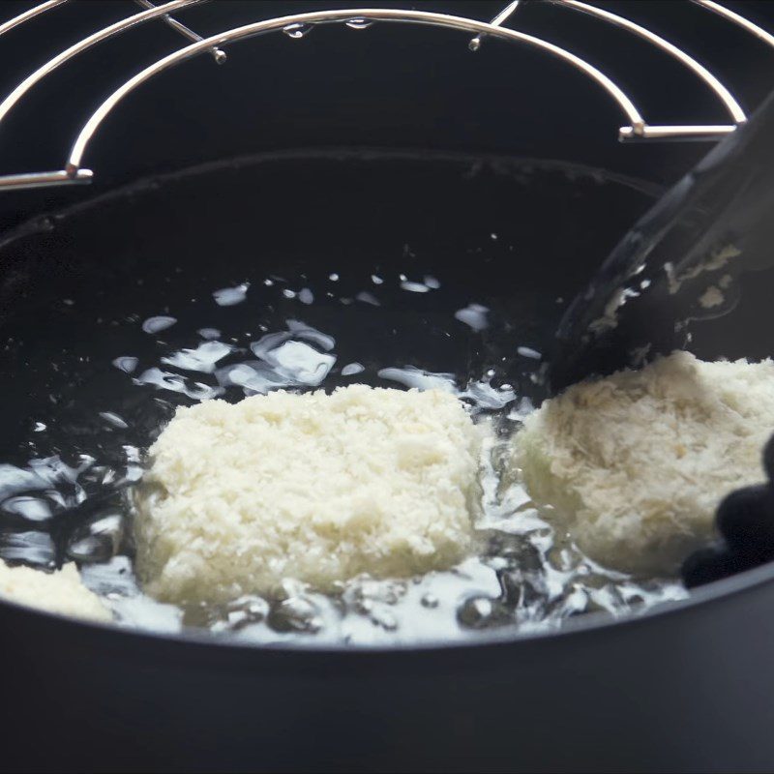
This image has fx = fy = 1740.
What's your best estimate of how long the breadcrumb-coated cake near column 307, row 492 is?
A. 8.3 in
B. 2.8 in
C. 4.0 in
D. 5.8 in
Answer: B
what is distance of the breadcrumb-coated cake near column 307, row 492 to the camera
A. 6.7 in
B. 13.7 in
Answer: B
